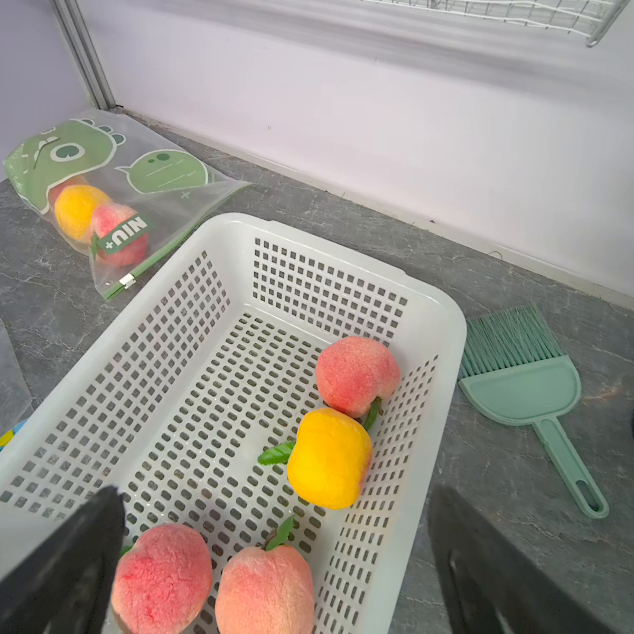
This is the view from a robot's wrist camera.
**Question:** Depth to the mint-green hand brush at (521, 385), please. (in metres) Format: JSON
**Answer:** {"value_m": 0.364}

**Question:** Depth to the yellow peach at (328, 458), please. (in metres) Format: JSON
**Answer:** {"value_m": 0.273}

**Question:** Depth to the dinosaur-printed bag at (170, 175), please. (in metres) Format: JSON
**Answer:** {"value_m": 0.524}

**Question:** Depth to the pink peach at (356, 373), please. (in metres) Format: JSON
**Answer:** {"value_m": 0.309}

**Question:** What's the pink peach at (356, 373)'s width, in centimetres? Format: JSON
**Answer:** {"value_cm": 7.2}

